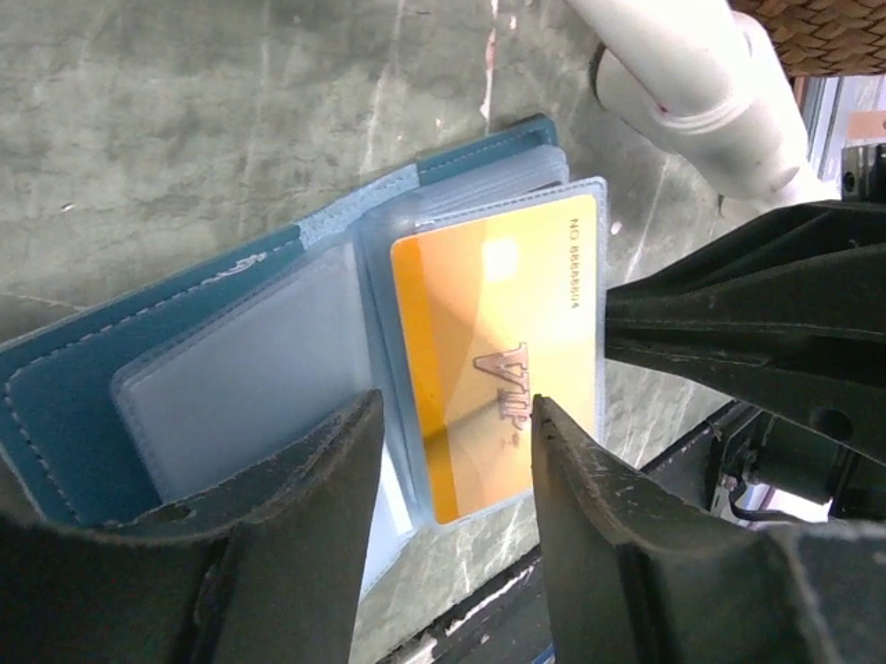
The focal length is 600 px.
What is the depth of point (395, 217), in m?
0.135
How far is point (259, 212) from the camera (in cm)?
12.2
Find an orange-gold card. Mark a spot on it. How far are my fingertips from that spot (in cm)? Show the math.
Where the fingertips would meet: at (455, 406), depth ≈ 14.9 cm
Orange-gold card: at (496, 275), depth ≈ 14.0 cm
Ahead = object depth - fingertip depth = 14.0 - 14.9 = -0.9 cm
Right of the fingertips ≈ 1.0 cm
Down from the fingertips ≈ -3.1 cm
Total distance = √(ahead² + right² + down²) = √((-0.9)² + 1.0² + (-3.1)²) = 3.4 cm
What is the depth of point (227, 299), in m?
0.118
